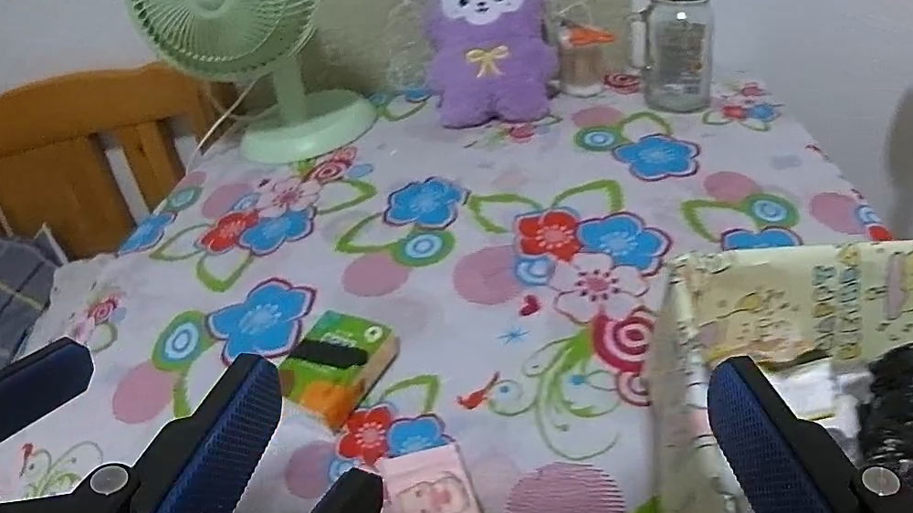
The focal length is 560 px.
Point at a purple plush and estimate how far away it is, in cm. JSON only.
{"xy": [495, 65], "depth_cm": 58.6}
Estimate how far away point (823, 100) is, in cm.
71.9
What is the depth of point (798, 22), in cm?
66.3
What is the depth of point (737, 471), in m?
0.09
